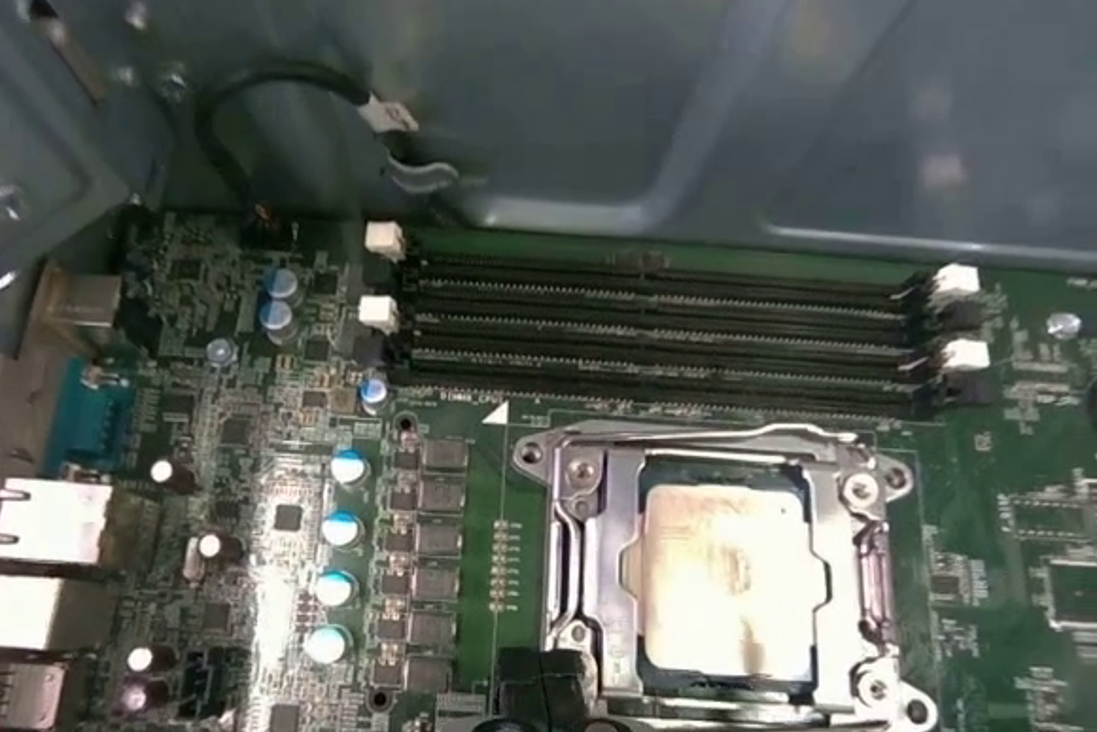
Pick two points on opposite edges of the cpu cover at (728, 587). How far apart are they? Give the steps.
Actual size ~ 8.3 cm
Edge pixels: (547, 587), (891, 587)
Size in the image = 891 - 547 = 344 px
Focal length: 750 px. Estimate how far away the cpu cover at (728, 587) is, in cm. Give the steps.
Distance from the camera = focal length * actual size / size in the image = 750 * 8.3 / 344 = 18.1 cm
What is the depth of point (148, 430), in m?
0.19
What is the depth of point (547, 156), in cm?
18.4
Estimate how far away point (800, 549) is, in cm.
17.8
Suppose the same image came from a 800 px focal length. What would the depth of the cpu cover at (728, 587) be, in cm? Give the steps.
Distance from the camera = focal length * actual size / size in the image = 800 * 8.3 / 344 = 19.3 cm
